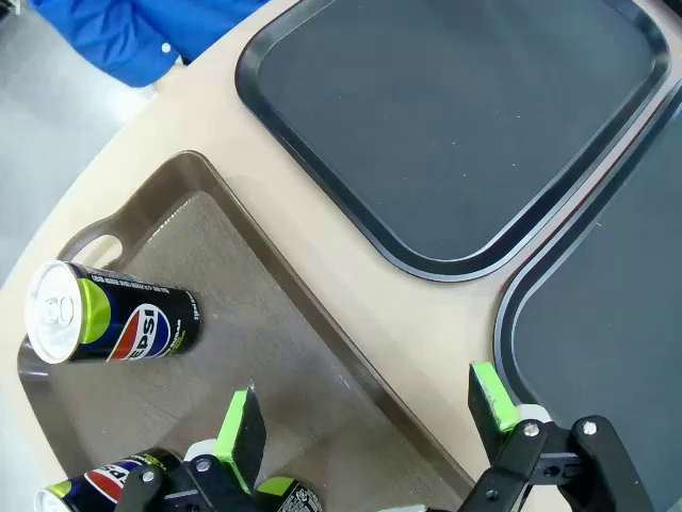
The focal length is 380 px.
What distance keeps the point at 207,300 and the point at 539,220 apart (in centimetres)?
23.5

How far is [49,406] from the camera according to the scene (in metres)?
0.267

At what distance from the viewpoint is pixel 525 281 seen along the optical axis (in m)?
0.232

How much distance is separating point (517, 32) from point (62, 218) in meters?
0.435

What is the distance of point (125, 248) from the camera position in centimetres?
27.5

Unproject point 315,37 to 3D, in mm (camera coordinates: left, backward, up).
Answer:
(27, -271, 193)

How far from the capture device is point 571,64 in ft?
0.785

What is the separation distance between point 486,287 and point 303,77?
0.670 feet

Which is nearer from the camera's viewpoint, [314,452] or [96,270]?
[96,270]

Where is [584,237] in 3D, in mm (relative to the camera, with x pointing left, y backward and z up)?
(-161, -229, 26)

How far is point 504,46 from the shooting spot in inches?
9.77

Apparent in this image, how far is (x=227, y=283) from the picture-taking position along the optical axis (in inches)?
10.15

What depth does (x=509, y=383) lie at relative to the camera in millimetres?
226

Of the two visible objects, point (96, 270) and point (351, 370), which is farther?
point (351, 370)

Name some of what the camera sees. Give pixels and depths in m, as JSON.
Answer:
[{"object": "can", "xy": [112, 319], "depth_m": 0.164}]

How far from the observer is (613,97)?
0.762 feet

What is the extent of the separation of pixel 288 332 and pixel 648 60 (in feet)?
1.268
